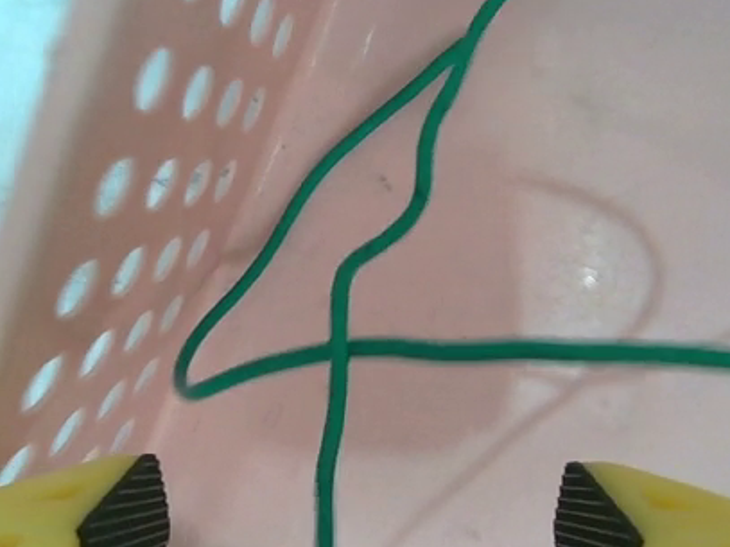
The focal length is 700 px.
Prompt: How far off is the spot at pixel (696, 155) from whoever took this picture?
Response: Roughly 14.9 centimetres from the viewpoint.

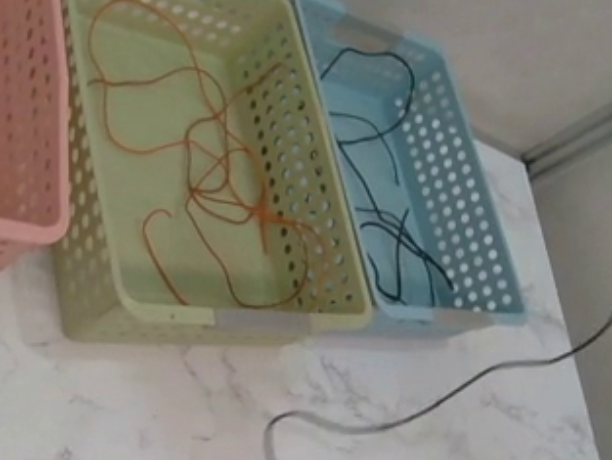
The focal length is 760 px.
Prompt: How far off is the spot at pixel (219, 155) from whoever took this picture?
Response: Roughly 62.9 centimetres from the viewpoint.

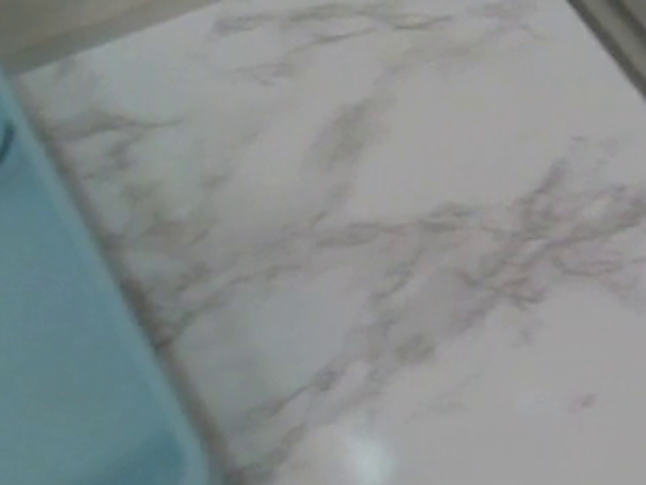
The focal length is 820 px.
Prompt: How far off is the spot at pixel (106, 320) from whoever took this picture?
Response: Roughly 36.2 centimetres from the viewpoint.

